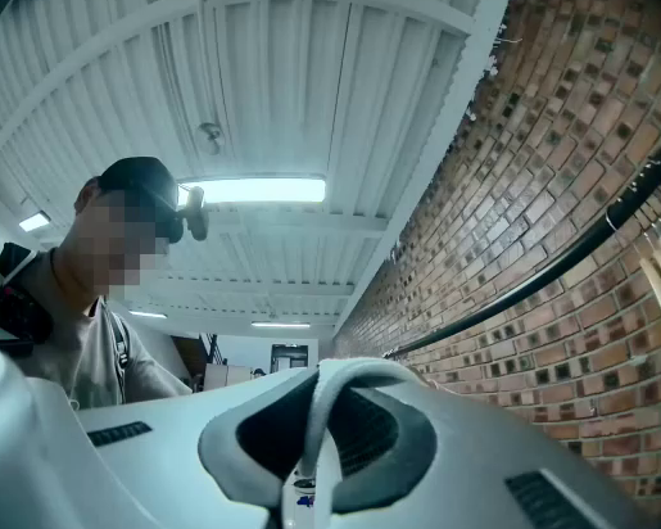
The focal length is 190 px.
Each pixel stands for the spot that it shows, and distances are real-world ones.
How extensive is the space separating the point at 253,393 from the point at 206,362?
8.252m

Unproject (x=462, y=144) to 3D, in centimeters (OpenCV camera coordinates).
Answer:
(66.3, -60.0, 78.6)

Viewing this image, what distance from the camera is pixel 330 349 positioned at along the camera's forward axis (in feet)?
15.337

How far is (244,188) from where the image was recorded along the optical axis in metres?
1.121

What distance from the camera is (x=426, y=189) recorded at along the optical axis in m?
1.137

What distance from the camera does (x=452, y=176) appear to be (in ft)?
2.921

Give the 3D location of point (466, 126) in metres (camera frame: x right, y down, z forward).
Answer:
(0.673, -0.679, 0.737)

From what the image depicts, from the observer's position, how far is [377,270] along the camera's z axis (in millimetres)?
1979

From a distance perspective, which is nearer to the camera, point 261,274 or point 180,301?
point 261,274

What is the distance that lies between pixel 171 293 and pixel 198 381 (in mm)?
4575

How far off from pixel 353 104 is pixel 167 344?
25.569 ft

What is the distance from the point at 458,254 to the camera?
0.864m

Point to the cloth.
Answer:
(318,434)

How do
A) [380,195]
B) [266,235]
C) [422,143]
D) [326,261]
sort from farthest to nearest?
[326,261] → [266,235] → [380,195] → [422,143]

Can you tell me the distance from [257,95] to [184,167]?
895 mm

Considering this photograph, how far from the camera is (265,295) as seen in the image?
319.8cm

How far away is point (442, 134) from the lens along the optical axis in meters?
0.928

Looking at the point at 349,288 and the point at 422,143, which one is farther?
the point at 349,288
